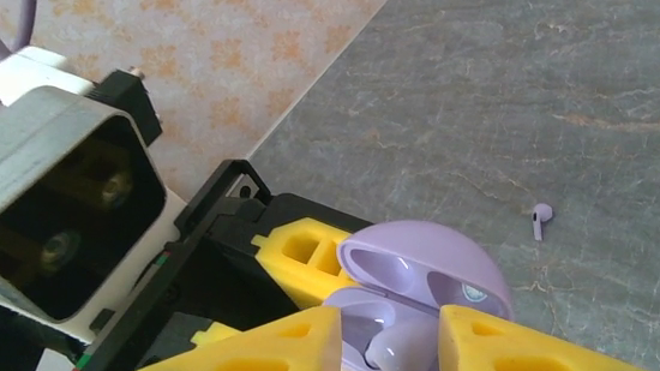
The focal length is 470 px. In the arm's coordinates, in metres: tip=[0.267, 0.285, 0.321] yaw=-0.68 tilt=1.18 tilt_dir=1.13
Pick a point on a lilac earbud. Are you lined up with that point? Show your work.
Lilac earbud: pixel (403, 351)
Where the gripper would land if lowered straight down: (441, 354)
Offset right in the picture ≈ -0.008 m
Offset up in the picture ≈ 0.000 m
Picture right, in the arm's axes = (cos(yaw), sin(yaw)) = (cos(-0.68), sin(-0.68)) = (0.778, -0.629)
Picture up, in the arm's axes = (-sin(yaw), cos(yaw)) = (0.629, 0.778)
Move = offset right × picture right + offset up × picture up = -0.008 × (0.778, -0.629) + 0.000 × (0.629, 0.778) = (-0.006, 0.005) m
Goal = tip + move = (0.267, 0.285) + (-0.006, 0.005) = (0.261, 0.290) m
Distance to move = √((-0.006)² + 0.005²) = 0.008 m
Lined up (within 0.02 m)? 0.008 < 0.02, so yes
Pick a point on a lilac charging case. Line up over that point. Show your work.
Lilac charging case: pixel (412, 267)
Where the gripper would land if lowered straight down: (441, 354)
Offset right in the picture ≈ -0.003 m
Offset up in the picture ≈ 0.020 m
Picture right, in the arm's axes = (cos(yaw), sin(yaw)) = (cos(-0.68), sin(-0.68)) = (0.778, -0.629)
Picture up, in the arm's axes = (-sin(yaw), cos(yaw)) = (0.629, 0.778)
Move = offset right × picture right + offset up × picture up = -0.003 × (0.778, -0.629) + 0.020 × (0.629, 0.778) = (0.010, 0.017) m
Goal = tip + move = (0.267, 0.285) + (0.010, 0.017) = (0.277, 0.302) m
Distance to move = √(0.010² + 0.017²) = 0.01972 m
Lined up before moving (within 0.02 m)? 0.01972 < 0.02, so yes
